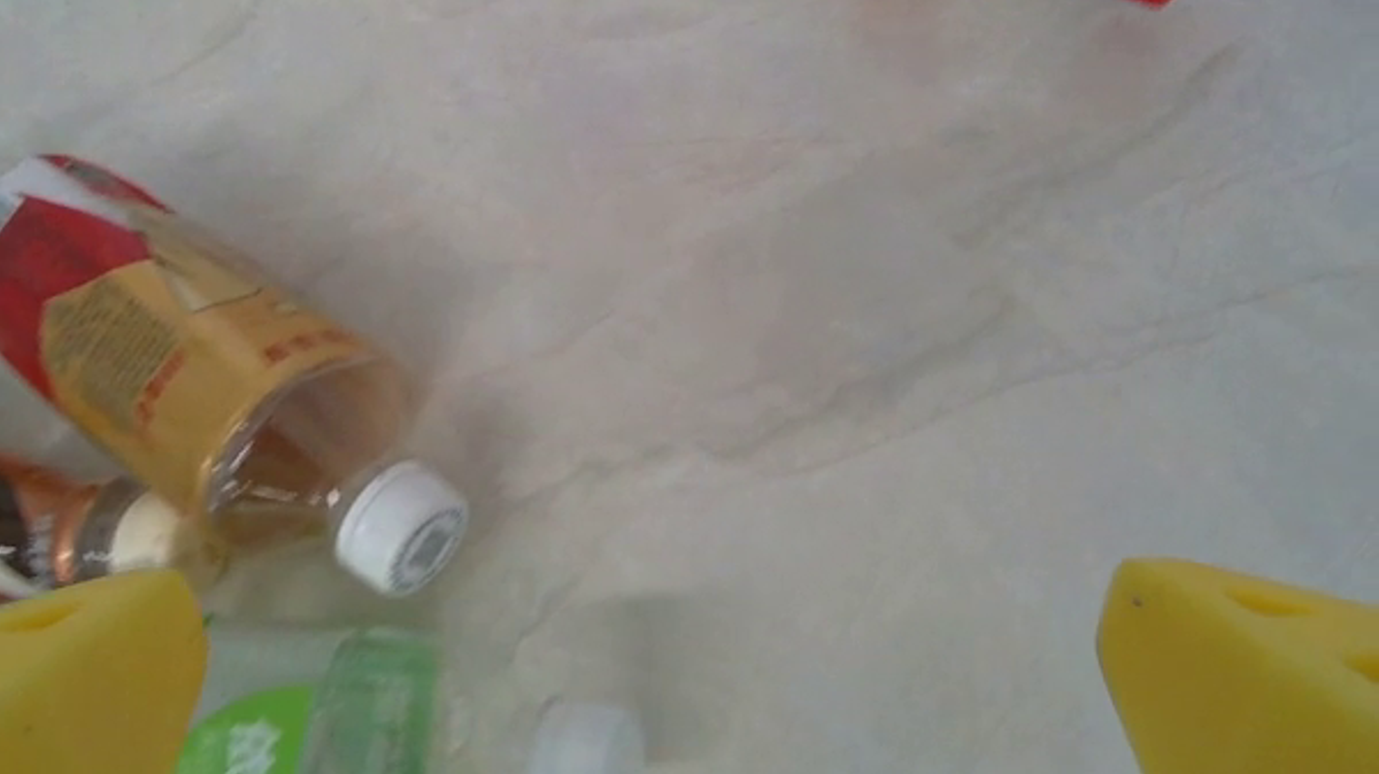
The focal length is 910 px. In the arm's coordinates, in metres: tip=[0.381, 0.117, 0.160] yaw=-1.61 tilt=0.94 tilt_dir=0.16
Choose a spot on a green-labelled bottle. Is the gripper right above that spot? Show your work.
Green-labelled bottle: pixel (276, 759)
Spot straight below the gripper: (804, 668)
Offset right in the image ≈ -0.106 m
Offset up in the image ≈ -0.019 m
Image right, in the arm's axes = (cos(yaw), sin(yaw)) = (cos(-1.61), sin(-1.61)) = (-0.039, -0.999)
Image up, in the arm's axes = (-sin(yaw), cos(yaw)) = (0.999, -0.039)
Move = offset right * image right + offset up * image up = -0.106 * (-0.039, -0.999) + (-0.019) * (0.999, -0.039) = (-0.015, 0.107) m
Target = tip + move = (0.381, 0.117) + (-0.015, 0.107) = (0.366, 0.224) m
Distance to move = sqrt((-0.015)^2 + 0.107^2) = 0.108 m
Lined up (within 0.02 m)? 0.108 >= 0.02, so no
